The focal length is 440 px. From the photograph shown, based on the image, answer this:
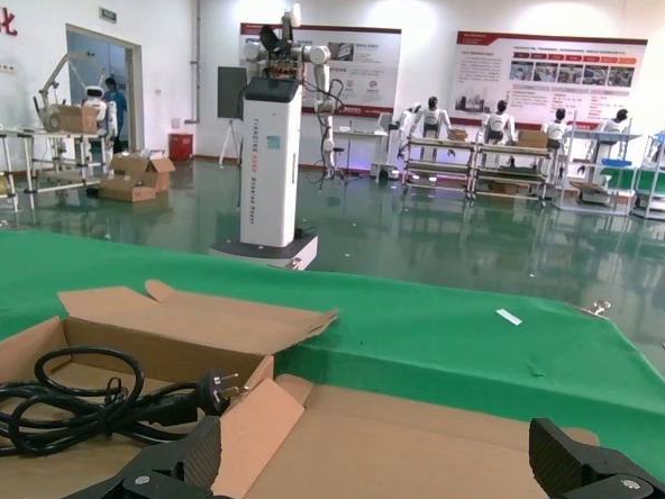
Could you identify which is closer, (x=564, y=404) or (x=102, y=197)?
(x=564, y=404)

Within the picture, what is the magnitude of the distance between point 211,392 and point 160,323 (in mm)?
203

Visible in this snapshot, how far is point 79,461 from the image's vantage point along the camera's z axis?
0.357 m

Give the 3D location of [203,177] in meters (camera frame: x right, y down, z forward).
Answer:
(-1.748, -0.987, 6.015)

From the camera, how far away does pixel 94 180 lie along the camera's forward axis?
5.080m

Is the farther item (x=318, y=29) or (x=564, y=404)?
(x=318, y=29)

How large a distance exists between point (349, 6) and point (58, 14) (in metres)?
3.561

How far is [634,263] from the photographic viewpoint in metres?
3.654

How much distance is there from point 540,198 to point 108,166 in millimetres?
5362

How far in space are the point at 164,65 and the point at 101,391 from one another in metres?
6.902

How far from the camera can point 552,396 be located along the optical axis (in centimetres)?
46.4

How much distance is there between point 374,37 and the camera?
6.042m

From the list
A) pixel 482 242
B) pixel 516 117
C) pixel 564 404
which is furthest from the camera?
pixel 516 117

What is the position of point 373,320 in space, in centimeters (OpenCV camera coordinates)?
(5.9, 10.3, 63.5)

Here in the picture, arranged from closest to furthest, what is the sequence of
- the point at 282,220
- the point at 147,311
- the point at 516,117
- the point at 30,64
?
the point at 147,311 → the point at 282,220 → the point at 30,64 → the point at 516,117

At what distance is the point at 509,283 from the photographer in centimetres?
304.7

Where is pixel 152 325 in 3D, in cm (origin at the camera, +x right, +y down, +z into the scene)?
(-20.7, 8.7, 50.9)

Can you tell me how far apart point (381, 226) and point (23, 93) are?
13.591ft

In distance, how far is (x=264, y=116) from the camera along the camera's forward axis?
2463mm

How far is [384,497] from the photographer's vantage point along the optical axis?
32.8 centimetres

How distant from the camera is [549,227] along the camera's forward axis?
180.69 inches

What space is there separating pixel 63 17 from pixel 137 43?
99.7 centimetres

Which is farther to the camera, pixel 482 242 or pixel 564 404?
pixel 482 242
